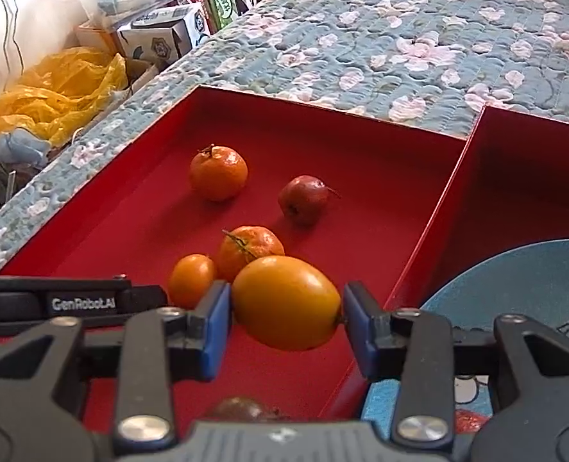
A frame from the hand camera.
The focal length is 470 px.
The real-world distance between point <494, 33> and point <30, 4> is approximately 123.1 centimetres.
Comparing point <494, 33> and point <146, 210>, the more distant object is point <494, 33>.
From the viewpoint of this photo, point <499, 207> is 27.2 centimetres away.
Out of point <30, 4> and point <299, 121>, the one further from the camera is point <30, 4>.
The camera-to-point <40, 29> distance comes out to 115.4 centimetres.
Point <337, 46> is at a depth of 45.9 centimetres.
